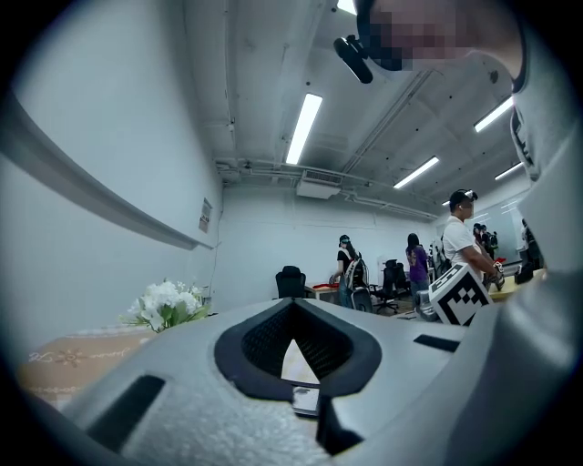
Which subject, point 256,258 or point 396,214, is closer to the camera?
point 256,258

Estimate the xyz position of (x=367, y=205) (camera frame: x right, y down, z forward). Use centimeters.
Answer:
(230.7, -80.4, 391.6)

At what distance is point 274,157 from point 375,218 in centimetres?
338.5

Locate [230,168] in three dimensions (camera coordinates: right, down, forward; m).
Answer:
(-1.234, -1.238, 2.447)

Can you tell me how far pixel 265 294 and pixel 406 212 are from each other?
17.269 ft

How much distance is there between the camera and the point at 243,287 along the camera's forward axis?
2572 millimetres

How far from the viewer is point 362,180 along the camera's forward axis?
10.871 feet

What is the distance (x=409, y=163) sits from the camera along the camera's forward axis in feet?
9.276

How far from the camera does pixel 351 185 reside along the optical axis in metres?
3.395

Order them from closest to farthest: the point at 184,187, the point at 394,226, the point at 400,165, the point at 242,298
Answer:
the point at 184,187 → the point at 242,298 → the point at 400,165 → the point at 394,226

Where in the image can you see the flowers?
[166, 303]

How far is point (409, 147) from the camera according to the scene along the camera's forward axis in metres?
2.364

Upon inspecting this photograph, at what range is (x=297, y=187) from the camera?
3.175 meters

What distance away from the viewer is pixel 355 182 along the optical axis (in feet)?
11.003

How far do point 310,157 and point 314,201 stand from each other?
1.096m

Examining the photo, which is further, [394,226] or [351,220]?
[394,226]

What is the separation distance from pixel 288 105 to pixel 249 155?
4.262 ft

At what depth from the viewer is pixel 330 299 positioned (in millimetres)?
2973
